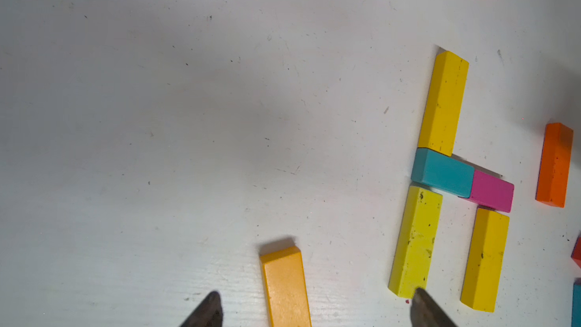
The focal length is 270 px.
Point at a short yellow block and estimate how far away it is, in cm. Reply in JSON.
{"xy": [490, 227], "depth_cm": 25.9}
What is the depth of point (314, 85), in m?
0.21
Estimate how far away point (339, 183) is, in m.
0.22
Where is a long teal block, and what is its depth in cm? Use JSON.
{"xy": [440, 172], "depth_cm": 23.8}
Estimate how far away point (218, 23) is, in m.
0.19
